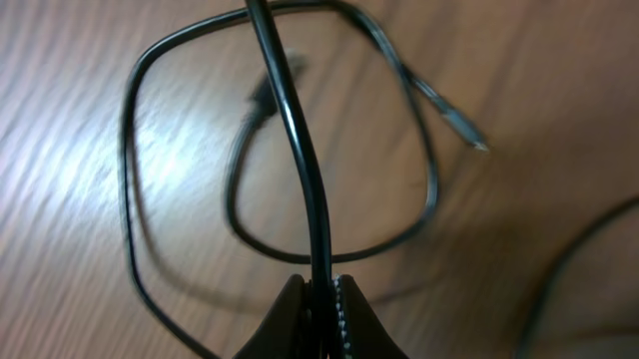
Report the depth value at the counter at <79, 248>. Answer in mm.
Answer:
178 millimetres
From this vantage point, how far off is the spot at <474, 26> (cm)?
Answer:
17.4 centimetres
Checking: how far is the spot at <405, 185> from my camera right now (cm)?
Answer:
17.9 centimetres
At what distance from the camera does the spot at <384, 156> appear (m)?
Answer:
0.178 metres
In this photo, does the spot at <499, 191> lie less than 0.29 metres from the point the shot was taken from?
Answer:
yes
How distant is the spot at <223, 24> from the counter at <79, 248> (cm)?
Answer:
14.6 centimetres
